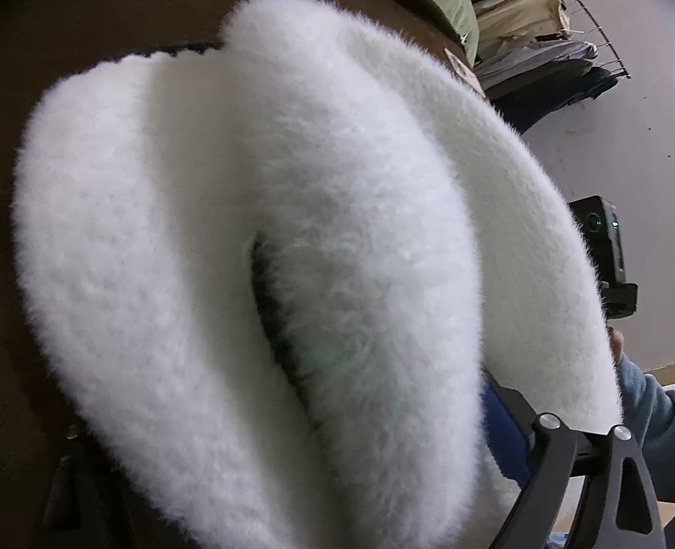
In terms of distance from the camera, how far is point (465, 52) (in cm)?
57.2

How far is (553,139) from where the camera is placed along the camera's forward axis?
109.7 cm

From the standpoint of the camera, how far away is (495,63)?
80.4cm

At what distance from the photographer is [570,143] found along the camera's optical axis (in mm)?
1040

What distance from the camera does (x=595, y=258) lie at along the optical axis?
0.649 feet

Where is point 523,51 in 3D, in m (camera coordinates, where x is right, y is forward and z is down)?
(0.689, 0.712, -0.843)

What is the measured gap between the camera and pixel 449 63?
0.44m

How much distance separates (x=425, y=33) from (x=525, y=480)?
63.2 cm

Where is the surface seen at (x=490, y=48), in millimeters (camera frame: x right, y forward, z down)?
(704, 951, -1062)

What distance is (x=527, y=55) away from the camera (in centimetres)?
71.3

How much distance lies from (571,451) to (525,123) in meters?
1.27

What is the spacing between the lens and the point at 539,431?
60 millimetres
